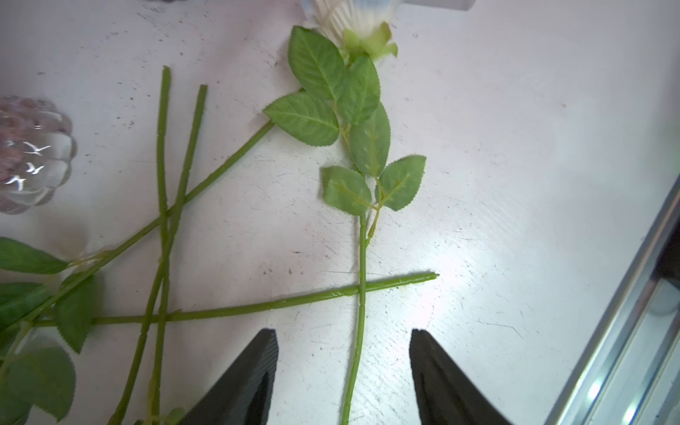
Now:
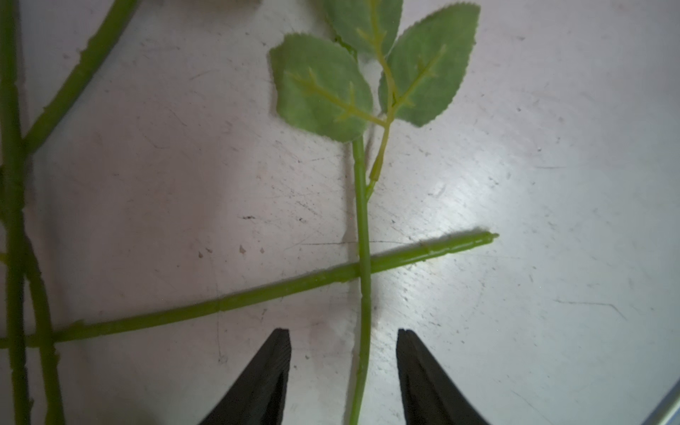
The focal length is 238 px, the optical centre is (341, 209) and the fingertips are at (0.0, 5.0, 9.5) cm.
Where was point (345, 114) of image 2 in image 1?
[357, 202]
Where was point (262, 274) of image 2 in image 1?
[300, 288]
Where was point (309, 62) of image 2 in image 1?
[342, 177]
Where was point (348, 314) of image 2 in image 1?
[349, 320]
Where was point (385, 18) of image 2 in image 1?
[379, 160]
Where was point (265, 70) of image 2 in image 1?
[317, 175]
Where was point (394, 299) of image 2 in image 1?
[379, 311]
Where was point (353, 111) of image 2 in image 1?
[361, 201]
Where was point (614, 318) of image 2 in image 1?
[515, 337]
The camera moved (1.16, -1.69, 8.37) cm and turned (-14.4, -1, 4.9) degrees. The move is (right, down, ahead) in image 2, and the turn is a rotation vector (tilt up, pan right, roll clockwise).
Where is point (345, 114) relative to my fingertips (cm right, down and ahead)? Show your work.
In image 1: (357, 202)
Lens distortion: small, but non-square pixels can throw off triangulation
Depth by eye ~ 9.4 cm
Right of the camera ~ 0.2 cm
Down from the camera ~ -3.5 cm
Offset = (right, down, depth) - fingertips = (0.2, -3.5, 9.4) - (0.0, 5.0, 9.5) = (0.2, -8.5, -0.1) cm
Between the fingers? no
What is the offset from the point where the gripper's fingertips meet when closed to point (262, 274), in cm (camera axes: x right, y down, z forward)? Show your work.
In image 1: (300, 288)
Lens distortion: small
With the camera's turn undone = (300, 288) rotated by (14.4, 1, -4.9) degrees = (310, 228)
Shift in x = 310 - 262 = 48 px
Pixels from centre = 310 - 341 = -31 px
Depth = (focal length * move right - pixels from centre * move ahead) / shift = (238 * 1.16 - (-31) * 8.37) / 48 = (276.08 - (-259.47)) / 48 = 535.55 / 48 = 11.2 cm
Right of the camera = (x - centre x) * depth / focal length = (262 - 341) * 11.2 / 238 = -3.7 cm
Down from the camera = (y - centre y) * depth / focal length = (274 - 209) * 11.2 / 238 = 3.1 cm
Offset = (right, down, depth) - fingertips = (-3.7, 3.1, 11.2) - (0.0, 5.0, 9.5) = (-3.7, -1.9, 1.7) cm
Between the fingers? no
